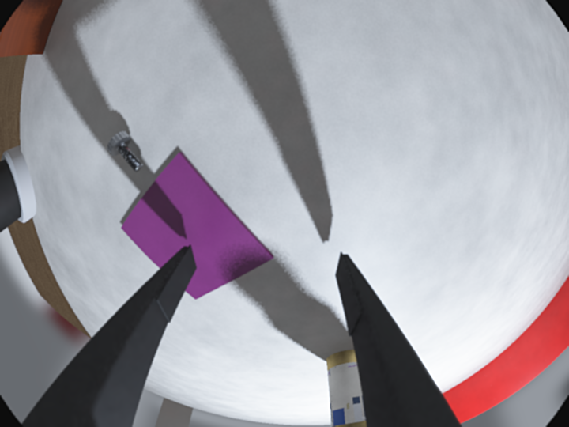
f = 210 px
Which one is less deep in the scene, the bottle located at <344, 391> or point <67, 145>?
Point <67, 145>, it seems.
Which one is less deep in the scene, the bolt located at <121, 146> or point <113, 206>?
The bolt located at <121, 146>, it seems.
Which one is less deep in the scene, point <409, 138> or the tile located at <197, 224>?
Point <409, 138>, it seems.
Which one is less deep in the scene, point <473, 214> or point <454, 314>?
Point <473, 214>, it seems.
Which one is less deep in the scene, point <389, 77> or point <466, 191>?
Point <389, 77>, it seems.
